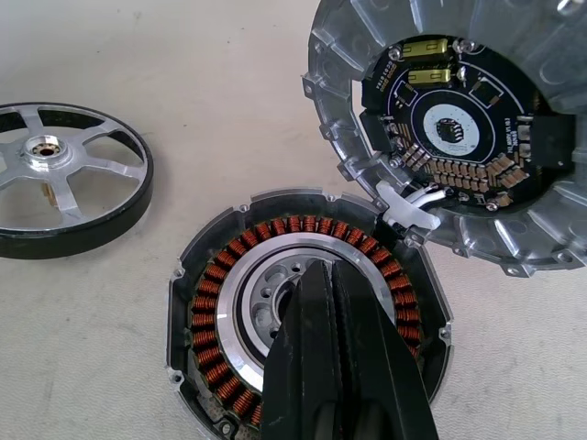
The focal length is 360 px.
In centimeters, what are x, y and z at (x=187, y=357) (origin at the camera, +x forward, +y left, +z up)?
(11.8, 3.3, -4.6)

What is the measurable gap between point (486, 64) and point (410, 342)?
8.5cm

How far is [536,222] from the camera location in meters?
0.089

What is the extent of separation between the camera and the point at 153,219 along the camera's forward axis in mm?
168

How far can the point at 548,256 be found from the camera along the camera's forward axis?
93mm

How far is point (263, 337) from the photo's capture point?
0.116 metres

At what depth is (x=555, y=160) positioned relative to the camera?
0.256 ft

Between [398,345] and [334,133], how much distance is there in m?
0.077

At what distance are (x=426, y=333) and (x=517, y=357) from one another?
45 millimetres

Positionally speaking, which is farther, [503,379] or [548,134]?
[503,379]

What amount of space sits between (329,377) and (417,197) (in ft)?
0.240

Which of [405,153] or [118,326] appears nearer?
[405,153]

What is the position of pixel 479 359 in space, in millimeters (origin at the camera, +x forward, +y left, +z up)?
(135, -71, -54)

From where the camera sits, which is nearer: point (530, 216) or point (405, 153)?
point (530, 216)

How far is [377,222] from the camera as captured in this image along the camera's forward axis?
5.51 inches

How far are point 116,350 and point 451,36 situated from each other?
0.473ft

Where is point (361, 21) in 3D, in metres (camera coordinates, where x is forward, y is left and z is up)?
(0.087, -0.017, 0.047)

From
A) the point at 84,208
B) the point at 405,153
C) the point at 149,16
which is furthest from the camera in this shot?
the point at 149,16

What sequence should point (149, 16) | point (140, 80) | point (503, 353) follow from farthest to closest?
1. point (149, 16)
2. point (140, 80)
3. point (503, 353)

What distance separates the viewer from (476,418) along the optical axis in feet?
0.409

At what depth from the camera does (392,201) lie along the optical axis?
0.125 metres

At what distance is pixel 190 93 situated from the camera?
0.737 ft

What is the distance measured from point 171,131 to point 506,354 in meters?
0.191
